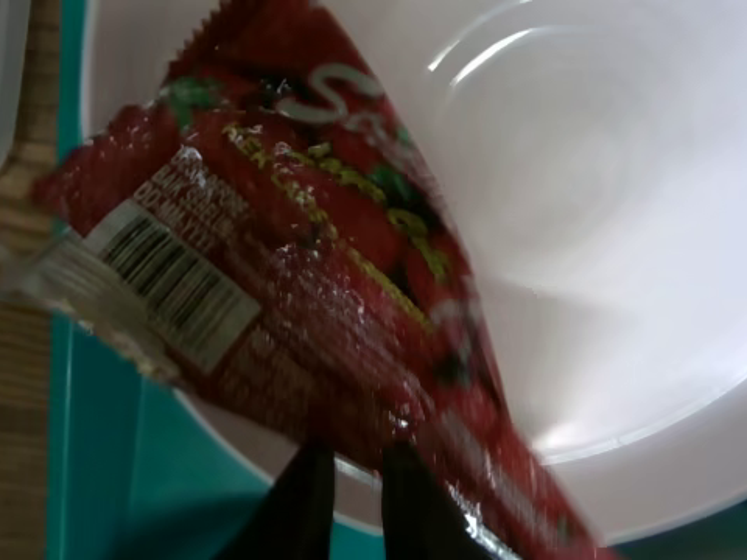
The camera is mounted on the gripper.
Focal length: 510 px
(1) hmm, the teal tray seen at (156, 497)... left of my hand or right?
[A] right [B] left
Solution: B
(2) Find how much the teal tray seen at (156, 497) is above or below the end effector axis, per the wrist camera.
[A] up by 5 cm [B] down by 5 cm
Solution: B
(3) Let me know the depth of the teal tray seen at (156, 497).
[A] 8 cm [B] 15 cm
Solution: B
